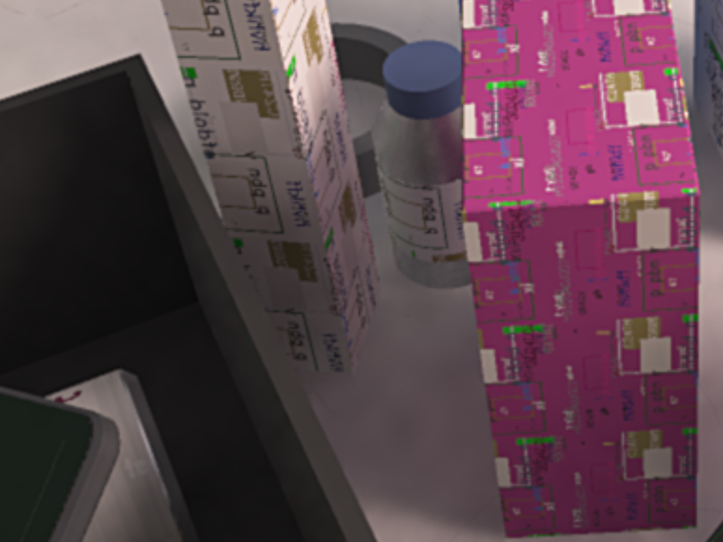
lens-to-bottle near (423, 163) distance	0.58 meters.
the box near (583, 251) to the bottle near (423, 163) straight line	0.15 meters.
depth reading for the point at (415, 53)	0.58 meters.
the point at (415, 53) distance from the point at (481, 215)	0.16 meters.
the box near (583, 251)/the point at (297, 350) farther from lens	The point at (297, 350).
estimated depth of the point at (316, 227)	0.55 meters.
lens-to-point at (501, 256) distance	0.44 meters.
